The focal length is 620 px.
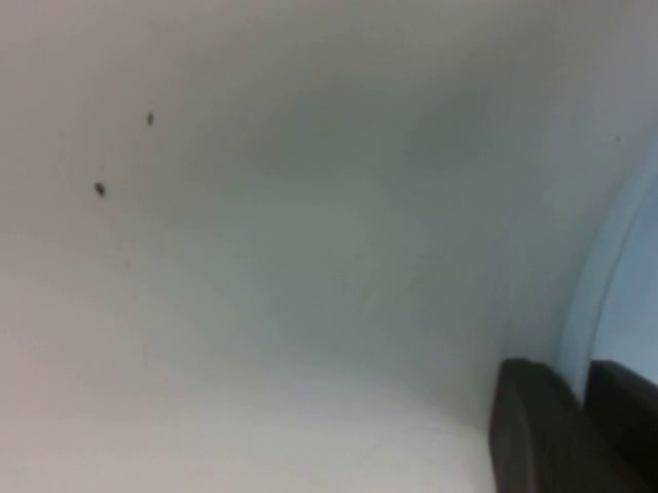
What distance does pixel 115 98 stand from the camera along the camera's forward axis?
10.8 cm

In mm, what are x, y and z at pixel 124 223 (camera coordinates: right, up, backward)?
(-37, 5, -112)

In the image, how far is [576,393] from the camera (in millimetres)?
115

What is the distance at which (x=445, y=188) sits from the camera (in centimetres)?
11.5

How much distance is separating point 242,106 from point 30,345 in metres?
0.058

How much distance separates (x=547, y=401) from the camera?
0.096 m

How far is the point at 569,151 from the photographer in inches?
4.52

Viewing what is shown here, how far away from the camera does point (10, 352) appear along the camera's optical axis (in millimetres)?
115

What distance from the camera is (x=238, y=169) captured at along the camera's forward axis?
11.2 cm

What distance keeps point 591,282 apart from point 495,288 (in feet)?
0.057

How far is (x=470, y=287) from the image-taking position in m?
0.114

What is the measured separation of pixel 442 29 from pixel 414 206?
3.2 cm

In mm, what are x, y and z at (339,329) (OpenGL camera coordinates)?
(2, -14, -118)

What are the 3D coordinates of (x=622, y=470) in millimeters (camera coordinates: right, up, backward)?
(37, -28, -79)

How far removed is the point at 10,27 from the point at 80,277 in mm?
44

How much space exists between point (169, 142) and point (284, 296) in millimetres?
34

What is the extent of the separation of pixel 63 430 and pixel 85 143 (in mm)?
53

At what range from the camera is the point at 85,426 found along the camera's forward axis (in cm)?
11.7
